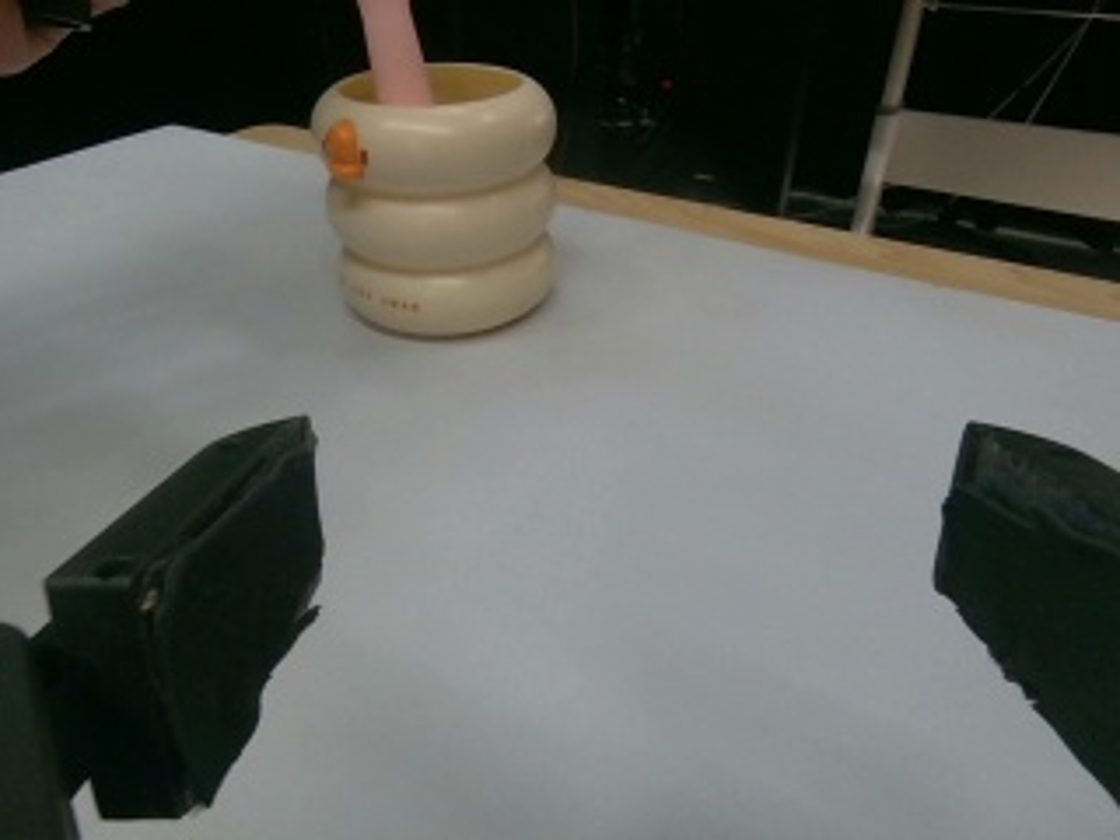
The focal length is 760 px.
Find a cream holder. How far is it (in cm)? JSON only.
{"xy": [442, 180], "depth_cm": 29.5}
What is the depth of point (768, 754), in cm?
18.2
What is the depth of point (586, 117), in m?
1.556
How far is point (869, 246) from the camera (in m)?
0.467
